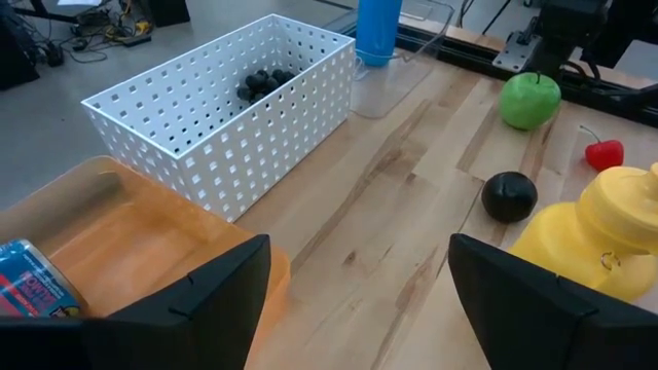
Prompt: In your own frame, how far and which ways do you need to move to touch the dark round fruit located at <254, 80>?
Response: Roughly 120 mm left, 38 mm up and 394 mm forward.

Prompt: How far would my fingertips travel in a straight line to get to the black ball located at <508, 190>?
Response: Around 313 mm, I'd say.

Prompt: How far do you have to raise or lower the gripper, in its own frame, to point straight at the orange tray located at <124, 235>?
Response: The up/down offset of the orange tray located at <124, 235> from the tool axis, in the gripper's frame, is 115 mm down.

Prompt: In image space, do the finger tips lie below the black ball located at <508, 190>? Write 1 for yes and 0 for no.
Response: 1.

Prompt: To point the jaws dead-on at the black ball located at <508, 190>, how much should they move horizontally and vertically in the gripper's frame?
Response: The sideways and vertical offset from the gripper's axis to the black ball located at <508, 190> is 182 mm right and 71 mm down.

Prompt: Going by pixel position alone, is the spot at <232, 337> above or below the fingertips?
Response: In the image, the spot at <232, 337> is below the fingertips.

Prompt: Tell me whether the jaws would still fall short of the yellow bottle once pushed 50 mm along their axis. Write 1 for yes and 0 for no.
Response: 1

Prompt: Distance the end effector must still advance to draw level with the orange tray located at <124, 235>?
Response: About 220 mm.

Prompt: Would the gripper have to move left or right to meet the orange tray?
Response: Left!

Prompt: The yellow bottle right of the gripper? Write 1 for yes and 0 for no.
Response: 1

